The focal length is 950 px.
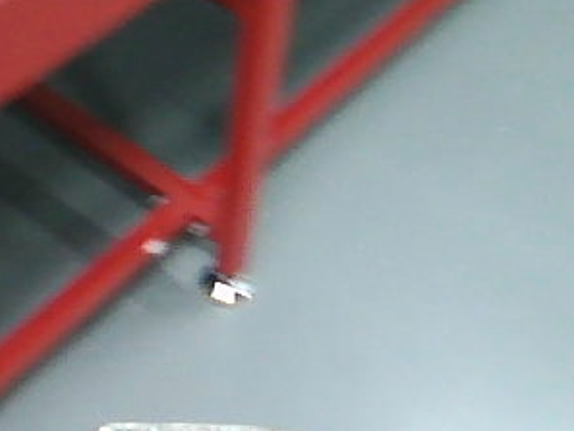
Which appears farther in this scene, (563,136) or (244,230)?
(563,136)

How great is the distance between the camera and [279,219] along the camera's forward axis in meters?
1.561

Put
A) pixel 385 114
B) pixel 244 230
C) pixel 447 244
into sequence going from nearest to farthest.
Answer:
pixel 244 230, pixel 447 244, pixel 385 114

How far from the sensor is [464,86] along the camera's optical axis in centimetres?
180.8

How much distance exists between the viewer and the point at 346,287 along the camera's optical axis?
1491 millimetres

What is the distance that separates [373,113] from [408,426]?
619mm

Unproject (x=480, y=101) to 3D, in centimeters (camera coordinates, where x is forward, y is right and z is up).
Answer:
(178.7, 35.0, 20.7)

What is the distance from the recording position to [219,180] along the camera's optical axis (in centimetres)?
147.4

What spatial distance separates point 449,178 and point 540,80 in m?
0.328

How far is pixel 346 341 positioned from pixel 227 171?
35.0 cm

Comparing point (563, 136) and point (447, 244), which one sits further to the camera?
point (563, 136)

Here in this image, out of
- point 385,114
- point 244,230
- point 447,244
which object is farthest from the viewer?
point 385,114

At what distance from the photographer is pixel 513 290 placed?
1.523m

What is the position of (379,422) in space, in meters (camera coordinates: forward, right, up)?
(1.349, 0.131, -0.294)

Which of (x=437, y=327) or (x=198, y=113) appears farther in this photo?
(x=198, y=113)

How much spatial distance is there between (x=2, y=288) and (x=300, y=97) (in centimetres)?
58.8

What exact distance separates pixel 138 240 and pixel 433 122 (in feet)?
2.192

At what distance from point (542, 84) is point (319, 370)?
2.541 ft

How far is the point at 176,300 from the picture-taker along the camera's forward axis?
1433 millimetres

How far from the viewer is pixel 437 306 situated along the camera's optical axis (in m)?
1.488

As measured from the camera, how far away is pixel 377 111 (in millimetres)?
1743

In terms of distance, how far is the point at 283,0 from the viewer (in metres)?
1.023

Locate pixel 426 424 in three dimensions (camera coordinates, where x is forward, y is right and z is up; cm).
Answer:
(135.5, 19.7, -29.7)
